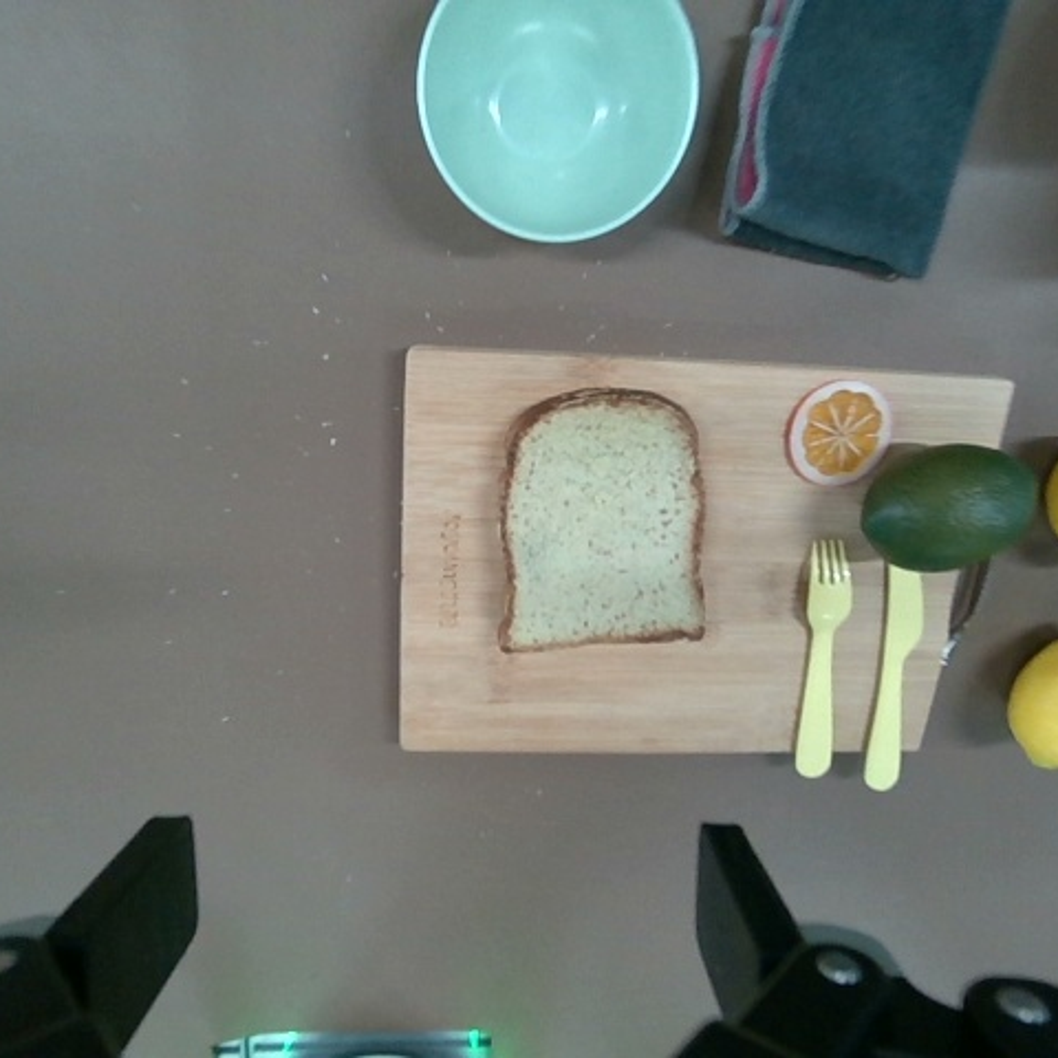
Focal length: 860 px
Before the grasp: does the light-brown speckled bread slice seen at 605,494 fit within a 5 cm grip aperture?
A) Yes
B) No
B)

I want to know how far the light-brown speckled bread slice seen at 605,494 is from the camera.
A) 97 cm
B) 46 cm
B)

